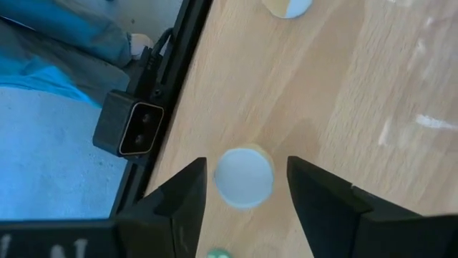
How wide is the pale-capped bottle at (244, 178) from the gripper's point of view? about 0.026 m
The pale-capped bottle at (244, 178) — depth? about 0.103 m
